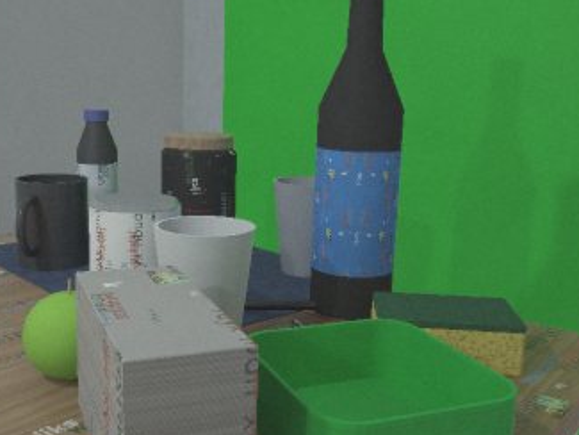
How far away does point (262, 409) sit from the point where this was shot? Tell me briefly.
Depth: 17.1 in.
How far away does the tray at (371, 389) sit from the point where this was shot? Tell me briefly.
Depth: 20.0 in.
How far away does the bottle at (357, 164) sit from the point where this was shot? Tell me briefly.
Depth: 24.8 in.
